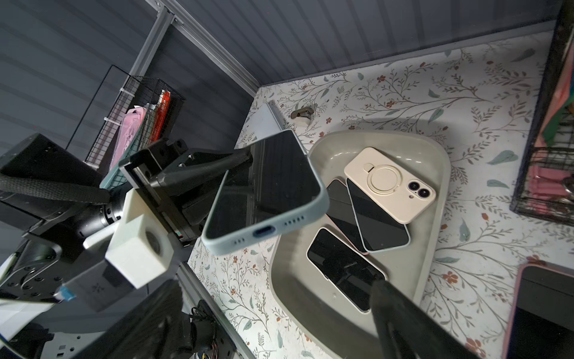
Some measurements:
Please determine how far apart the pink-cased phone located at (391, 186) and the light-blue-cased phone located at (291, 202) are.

32.2 cm or so.

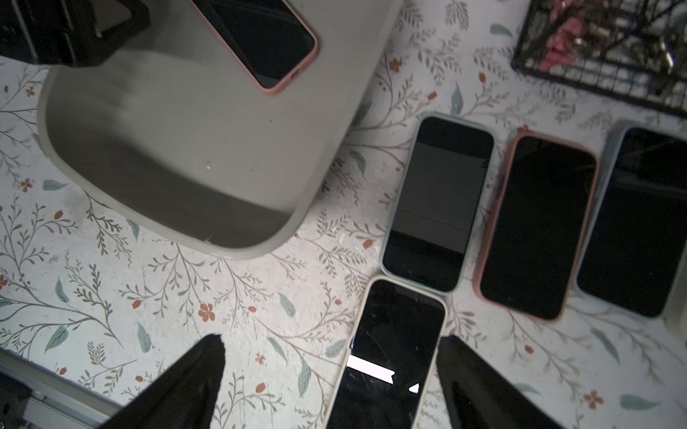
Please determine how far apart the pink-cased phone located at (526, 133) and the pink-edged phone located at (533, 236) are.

8.9 cm or so.

